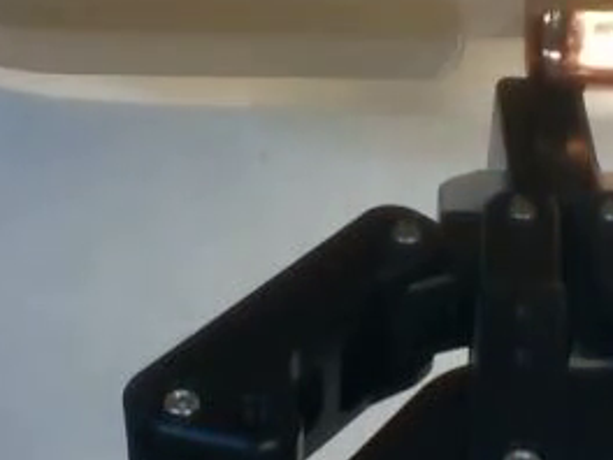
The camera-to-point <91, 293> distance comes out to 0.479 metres.
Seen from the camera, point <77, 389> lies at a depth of 0.487 metres.
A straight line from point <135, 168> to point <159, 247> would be 0.027 metres long.
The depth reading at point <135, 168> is 0.467 metres.
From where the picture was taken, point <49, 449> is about 0.494 metres away.
